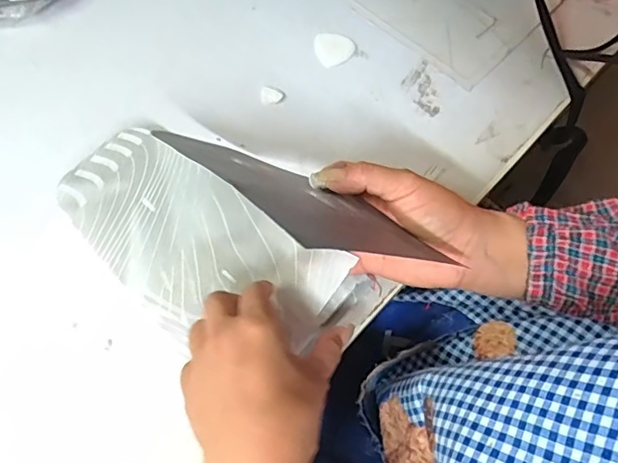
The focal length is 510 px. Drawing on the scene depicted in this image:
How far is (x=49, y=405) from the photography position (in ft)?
1.310

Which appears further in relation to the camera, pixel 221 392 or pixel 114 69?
pixel 114 69

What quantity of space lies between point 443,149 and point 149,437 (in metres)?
0.347

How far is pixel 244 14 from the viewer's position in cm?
54.2

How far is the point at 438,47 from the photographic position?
1.697 ft

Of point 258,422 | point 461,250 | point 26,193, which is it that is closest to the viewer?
point 258,422

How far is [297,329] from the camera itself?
38.3cm

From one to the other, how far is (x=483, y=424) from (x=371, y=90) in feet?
1.112

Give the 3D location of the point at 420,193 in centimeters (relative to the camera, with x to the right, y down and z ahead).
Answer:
(7.4, -2.5, 33.0)

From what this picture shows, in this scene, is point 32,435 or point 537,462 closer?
point 537,462

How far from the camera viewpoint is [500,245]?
33.5cm

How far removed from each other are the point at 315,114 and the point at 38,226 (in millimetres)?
264

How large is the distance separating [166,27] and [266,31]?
0.101m

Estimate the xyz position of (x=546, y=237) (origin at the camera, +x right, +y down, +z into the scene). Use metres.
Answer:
(0.159, 0.004, 0.330)

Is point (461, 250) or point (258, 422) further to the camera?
point (461, 250)

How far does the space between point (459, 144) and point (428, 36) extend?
0.132 metres

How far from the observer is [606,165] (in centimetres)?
104.7

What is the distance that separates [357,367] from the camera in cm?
53.2

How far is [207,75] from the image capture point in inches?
20.02

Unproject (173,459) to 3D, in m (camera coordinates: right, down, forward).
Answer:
(-0.096, 0.163, 0.371)

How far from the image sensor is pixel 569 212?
0.352 meters

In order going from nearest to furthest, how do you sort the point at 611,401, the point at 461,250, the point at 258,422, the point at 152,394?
the point at 611,401 < the point at 258,422 < the point at 461,250 < the point at 152,394

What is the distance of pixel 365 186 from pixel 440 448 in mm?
168
